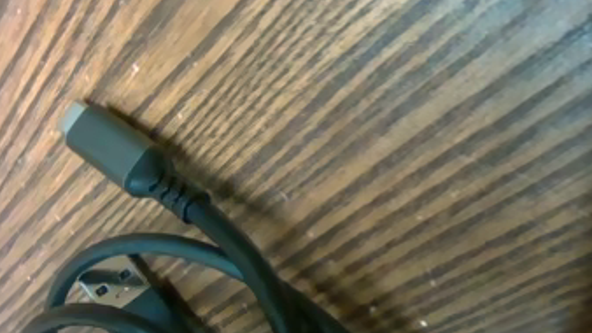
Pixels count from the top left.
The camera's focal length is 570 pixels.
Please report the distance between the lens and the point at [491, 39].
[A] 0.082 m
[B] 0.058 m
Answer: [A] 0.082 m
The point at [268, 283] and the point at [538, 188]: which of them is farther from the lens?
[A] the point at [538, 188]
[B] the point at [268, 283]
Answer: [B] the point at [268, 283]
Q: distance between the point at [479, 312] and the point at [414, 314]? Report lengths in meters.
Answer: 0.013 m.
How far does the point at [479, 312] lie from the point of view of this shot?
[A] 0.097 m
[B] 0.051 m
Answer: [A] 0.097 m
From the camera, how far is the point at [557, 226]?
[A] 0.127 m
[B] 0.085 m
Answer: [B] 0.085 m
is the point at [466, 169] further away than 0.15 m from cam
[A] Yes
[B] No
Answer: [B] No
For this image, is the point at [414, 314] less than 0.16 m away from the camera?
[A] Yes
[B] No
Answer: [A] Yes
